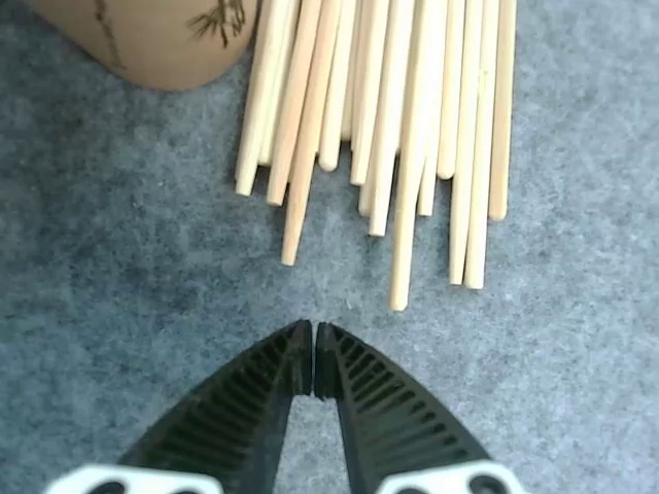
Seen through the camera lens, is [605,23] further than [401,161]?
Yes

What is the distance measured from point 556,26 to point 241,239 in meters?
0.124

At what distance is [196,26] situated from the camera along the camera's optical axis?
10.6 centimetres

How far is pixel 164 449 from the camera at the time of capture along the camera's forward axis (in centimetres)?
8.2

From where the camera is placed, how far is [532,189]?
0.148 m

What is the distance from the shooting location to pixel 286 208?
0.135 m

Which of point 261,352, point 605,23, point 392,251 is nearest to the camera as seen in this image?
point 261,352

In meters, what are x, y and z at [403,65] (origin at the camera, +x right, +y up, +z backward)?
(0.018, 0.052, -0.132)

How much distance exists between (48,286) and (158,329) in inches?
1.19

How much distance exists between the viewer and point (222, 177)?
133mm

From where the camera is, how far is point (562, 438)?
0.146 meters

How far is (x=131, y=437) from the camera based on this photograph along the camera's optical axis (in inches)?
4.92

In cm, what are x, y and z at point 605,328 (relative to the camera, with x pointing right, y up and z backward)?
(8.5, -2.6, -15.0)

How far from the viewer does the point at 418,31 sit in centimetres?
13.5

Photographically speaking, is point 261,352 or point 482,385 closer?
point 261,352

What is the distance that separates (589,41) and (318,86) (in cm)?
9.6

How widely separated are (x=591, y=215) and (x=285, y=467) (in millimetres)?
123

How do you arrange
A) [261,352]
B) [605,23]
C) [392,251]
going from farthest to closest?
[605,23], [392,251], [261,352]

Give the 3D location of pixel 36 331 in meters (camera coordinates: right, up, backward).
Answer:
(-0.080, -0.022, -0.122)

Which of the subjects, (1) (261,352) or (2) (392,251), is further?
(2) (392,251)

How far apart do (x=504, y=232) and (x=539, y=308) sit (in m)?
0.026

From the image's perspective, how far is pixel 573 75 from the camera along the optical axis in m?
0.153

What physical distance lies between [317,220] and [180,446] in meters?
0.072
